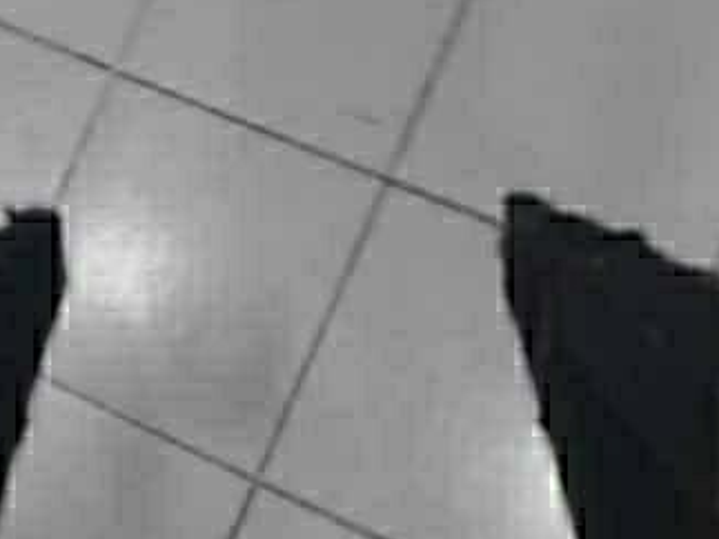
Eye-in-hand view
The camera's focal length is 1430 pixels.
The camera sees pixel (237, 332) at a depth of 1.25 meters.
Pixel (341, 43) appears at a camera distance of 1.25 meters.
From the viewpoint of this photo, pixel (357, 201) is 1.22 meters away.
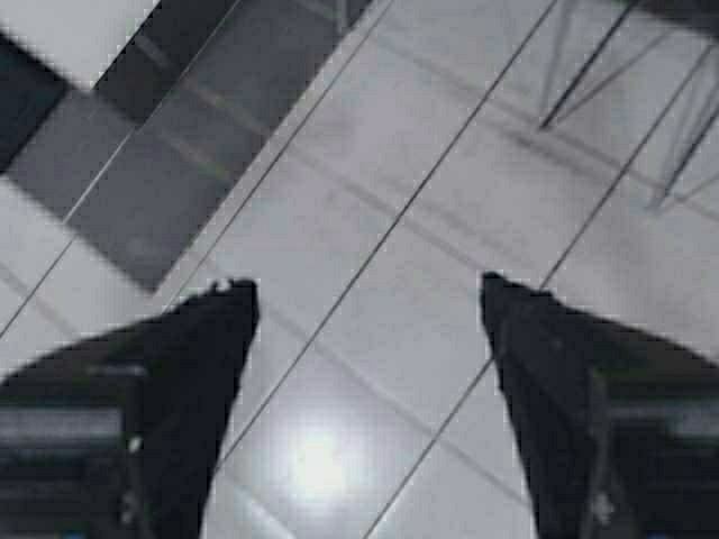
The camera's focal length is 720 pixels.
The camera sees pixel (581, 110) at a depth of 1.25 meters.
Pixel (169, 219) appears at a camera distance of 1.40 meters.
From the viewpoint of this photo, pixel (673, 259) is 1.15 meters away.
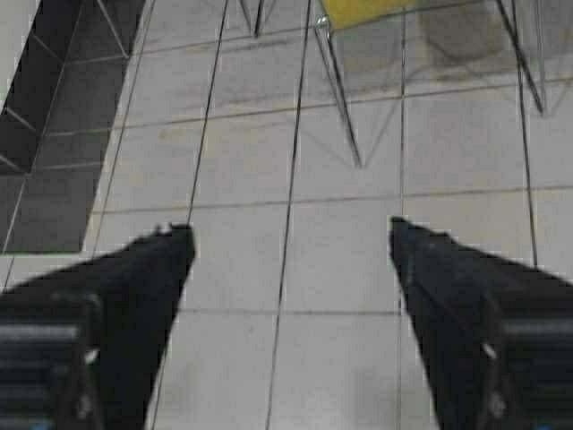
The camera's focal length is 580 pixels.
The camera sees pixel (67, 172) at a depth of 1.69 meters.
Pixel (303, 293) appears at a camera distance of 1.32 meters.
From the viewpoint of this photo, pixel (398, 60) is 1.51 meters away.
